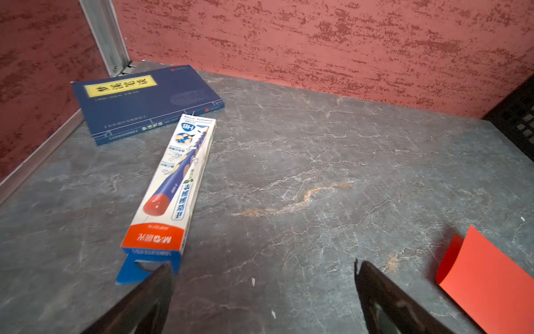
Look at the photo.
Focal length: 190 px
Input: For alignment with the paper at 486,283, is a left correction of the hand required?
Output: nope
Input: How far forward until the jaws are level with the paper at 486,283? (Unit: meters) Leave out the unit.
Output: 0.070
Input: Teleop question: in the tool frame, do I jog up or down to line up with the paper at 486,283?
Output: down
